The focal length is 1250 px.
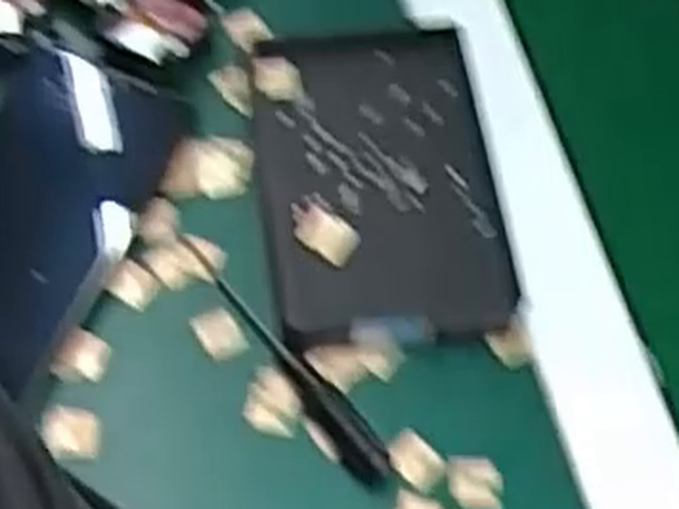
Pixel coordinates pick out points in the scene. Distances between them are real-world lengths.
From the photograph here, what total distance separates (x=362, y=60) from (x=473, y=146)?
0.062 metres

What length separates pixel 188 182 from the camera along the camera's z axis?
0.504m

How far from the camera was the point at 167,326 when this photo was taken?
0.475 meters

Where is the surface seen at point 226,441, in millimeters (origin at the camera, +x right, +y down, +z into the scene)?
(-42, 70, 464)

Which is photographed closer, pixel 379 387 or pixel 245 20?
pixel 379 387

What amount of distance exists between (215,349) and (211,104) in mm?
110

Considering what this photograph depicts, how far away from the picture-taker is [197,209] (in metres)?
0.502

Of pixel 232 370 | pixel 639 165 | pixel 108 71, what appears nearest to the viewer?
pixel 232 370

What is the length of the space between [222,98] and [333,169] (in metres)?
0.060

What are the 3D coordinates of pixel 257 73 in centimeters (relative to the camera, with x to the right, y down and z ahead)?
(-3.4, -7.4, 52.3)

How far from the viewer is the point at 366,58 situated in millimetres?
532

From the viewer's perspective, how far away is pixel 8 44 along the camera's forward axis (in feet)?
1.693

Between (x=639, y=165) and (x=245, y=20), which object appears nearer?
(x=245, y=20)

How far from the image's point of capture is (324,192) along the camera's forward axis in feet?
1.639

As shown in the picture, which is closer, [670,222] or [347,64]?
[347,64]

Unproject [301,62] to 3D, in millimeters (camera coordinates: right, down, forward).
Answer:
(-17, -80, 533)

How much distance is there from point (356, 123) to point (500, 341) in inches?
4.14

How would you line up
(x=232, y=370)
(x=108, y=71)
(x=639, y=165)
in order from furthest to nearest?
(x=639, y=165), (x=108, y=71), (x=232, y=370)

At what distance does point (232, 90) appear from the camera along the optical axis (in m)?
0.533

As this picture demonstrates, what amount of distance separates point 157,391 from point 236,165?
10.4 centimetres

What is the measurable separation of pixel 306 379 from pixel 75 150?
15.0 centimetres

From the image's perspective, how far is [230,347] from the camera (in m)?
0.475

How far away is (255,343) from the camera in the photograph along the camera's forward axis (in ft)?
1.549
